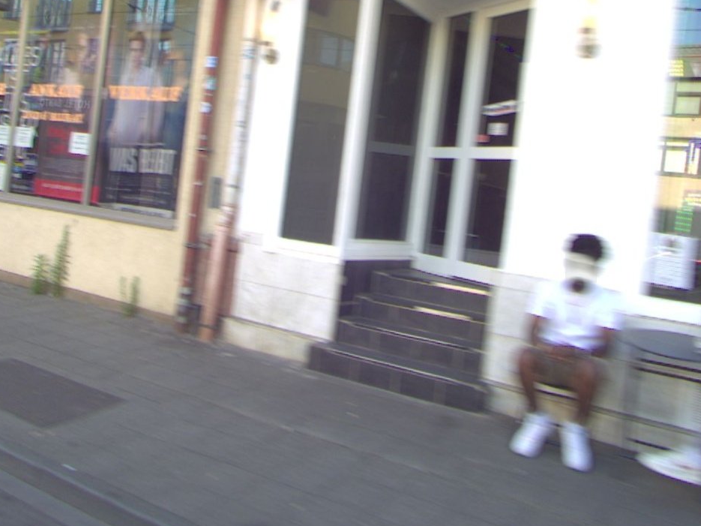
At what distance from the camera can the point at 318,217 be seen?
5874mm

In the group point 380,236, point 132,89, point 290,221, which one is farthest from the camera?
point 132,89

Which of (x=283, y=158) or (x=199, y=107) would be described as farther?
(x=199, y=107)

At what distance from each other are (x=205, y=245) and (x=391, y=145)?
183 cm

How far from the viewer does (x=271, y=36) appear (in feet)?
19.7

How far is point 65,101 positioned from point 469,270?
182 inches

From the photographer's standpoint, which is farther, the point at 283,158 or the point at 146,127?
the point at 146,127

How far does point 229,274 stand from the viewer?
20.8 ft

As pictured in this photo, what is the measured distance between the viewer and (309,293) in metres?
5.96

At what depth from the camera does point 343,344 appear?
584cm

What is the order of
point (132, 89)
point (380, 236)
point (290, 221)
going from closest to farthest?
point (290, 221) < point (380, 236) < point (132, 89)

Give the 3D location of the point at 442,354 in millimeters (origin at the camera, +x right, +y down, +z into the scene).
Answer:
(652, 625, 5415)

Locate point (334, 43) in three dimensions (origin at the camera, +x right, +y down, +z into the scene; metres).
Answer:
(-0.13, -1.68, 5.83)

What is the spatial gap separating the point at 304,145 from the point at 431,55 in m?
1.61

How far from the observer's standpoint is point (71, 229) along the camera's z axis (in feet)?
24.5

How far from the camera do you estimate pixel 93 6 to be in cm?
821

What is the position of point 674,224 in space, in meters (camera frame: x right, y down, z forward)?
(2.02, -0.24, 4.77)

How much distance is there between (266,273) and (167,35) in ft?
9.33

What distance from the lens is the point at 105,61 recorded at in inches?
288

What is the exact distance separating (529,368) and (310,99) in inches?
111

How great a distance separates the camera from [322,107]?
19.2ft

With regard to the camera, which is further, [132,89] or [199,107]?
[132,89]

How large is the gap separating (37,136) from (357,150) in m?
4.57
